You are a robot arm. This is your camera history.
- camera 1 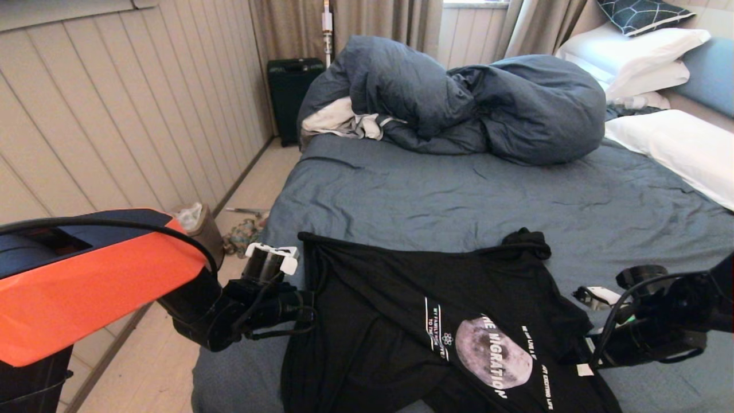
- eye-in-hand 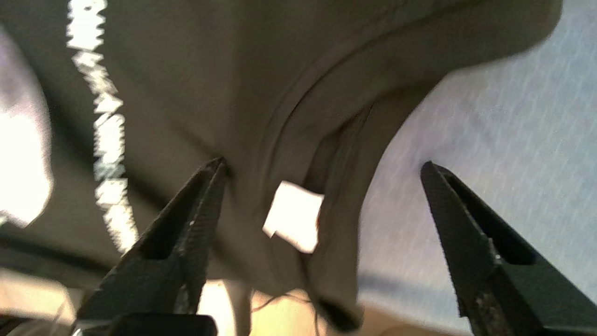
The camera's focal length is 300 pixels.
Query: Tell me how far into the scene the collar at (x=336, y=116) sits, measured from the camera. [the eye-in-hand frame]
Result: about 104 mm
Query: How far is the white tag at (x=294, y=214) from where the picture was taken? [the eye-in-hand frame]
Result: about 129 mm
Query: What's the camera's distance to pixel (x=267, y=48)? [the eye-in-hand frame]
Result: about 97 mm
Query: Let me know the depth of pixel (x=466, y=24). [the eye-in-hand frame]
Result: about 88 mm
